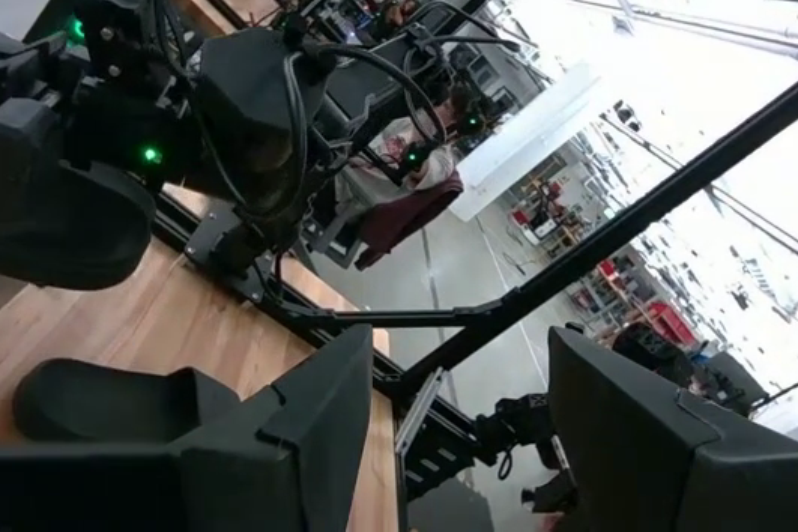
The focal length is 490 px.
Query: which direction should the robot hand go, and how much, to face the black slide seen at (81, 402) straight on
Result: The in-plane displacement between the gripper axis and the black slide seen at (81, 402) amounts to 301 millimeters left and 193 millimeters down.
